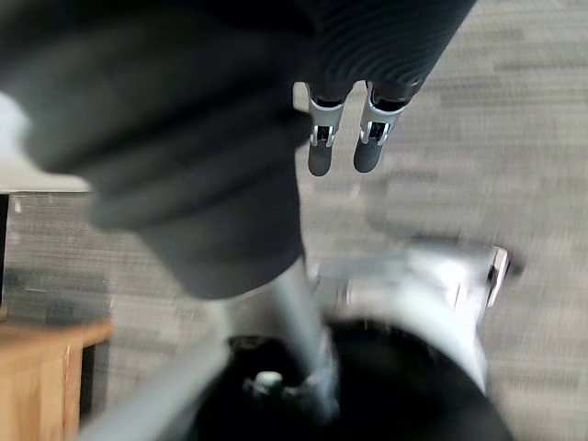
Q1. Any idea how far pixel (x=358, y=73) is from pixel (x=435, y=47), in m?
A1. 0.021 meters

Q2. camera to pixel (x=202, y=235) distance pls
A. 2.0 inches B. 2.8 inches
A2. B

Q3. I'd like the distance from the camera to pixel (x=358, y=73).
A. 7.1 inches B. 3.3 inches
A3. B

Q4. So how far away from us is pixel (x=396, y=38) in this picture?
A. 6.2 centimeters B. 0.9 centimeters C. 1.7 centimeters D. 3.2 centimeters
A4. A

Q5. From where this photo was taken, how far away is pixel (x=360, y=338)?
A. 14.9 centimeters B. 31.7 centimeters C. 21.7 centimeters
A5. A

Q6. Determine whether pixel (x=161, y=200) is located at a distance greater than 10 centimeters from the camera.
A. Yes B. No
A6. B

